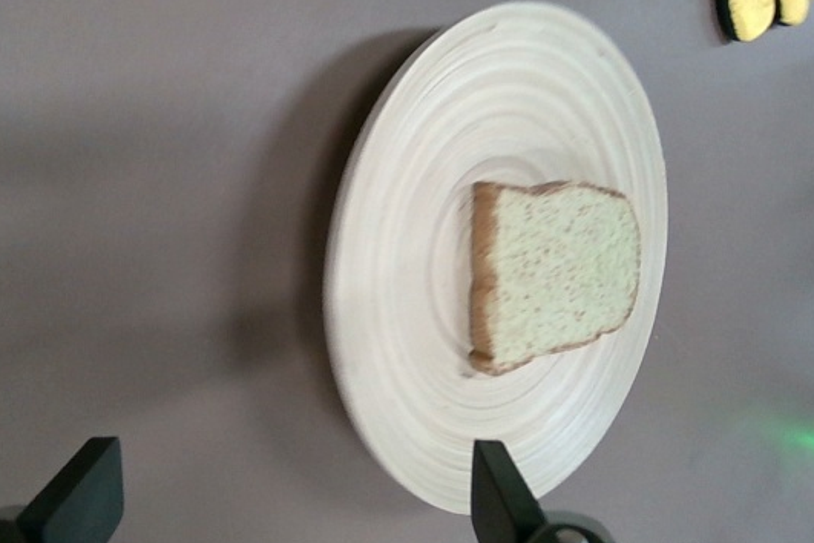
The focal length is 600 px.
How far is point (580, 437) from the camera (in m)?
0.43
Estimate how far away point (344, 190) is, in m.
0.27
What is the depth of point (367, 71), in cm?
32.5
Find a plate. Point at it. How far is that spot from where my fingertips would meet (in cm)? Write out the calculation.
Where the fingertips would meet: pixel (297, 475), depth ≈ 16.4 cm
Plate: pixel (521, 97), depth ≈ 35.6 cm
Forward = object depth - fingertip depth = 35.6 - 16.4 = 19.2 cm
Right of the fingertips ≈ 12.3 cm
Down from the fingertips ≈ -15.4 cm
Straight-line distance = √(forward² + right² + down²) = √(19.2² + 12.3² + (-15.4)²) = 27.5 cm
